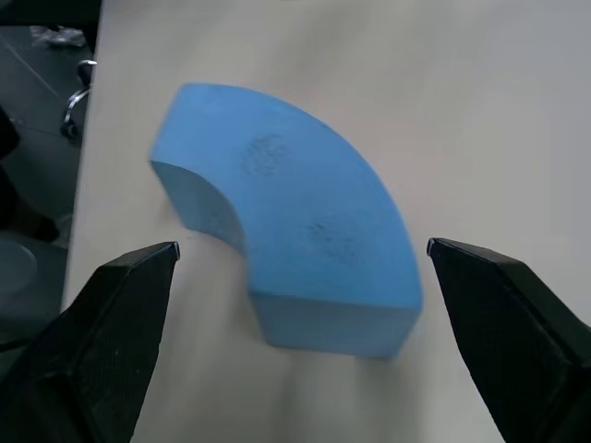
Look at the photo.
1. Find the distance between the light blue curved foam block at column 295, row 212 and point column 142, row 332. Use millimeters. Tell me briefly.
About 53 millimetres, straight-line.
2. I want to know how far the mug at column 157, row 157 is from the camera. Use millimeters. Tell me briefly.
I can't find the mug in this picture.
